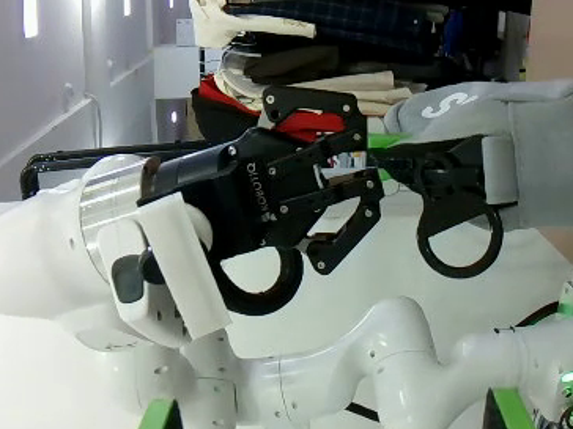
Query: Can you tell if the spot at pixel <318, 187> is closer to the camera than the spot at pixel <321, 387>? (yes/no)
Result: Yes
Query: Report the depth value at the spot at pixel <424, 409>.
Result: 767 mm
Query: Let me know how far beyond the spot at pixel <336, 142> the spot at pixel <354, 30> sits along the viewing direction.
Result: 1373 mm
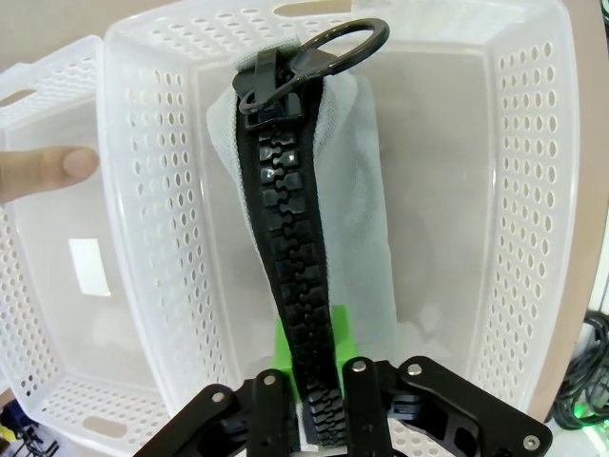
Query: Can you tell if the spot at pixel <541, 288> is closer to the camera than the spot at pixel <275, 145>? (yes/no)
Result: No
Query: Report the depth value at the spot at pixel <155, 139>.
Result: 169 mm
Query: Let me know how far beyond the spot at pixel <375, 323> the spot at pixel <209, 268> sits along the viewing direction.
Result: 39 mm
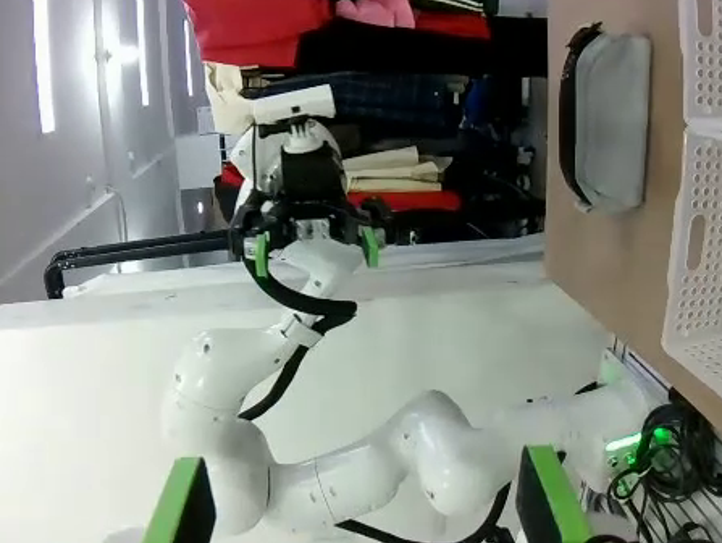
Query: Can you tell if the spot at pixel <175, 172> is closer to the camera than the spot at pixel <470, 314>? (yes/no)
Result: No
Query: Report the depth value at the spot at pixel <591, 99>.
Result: 617 mm
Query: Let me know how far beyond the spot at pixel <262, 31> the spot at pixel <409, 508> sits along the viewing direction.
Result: 454 mm
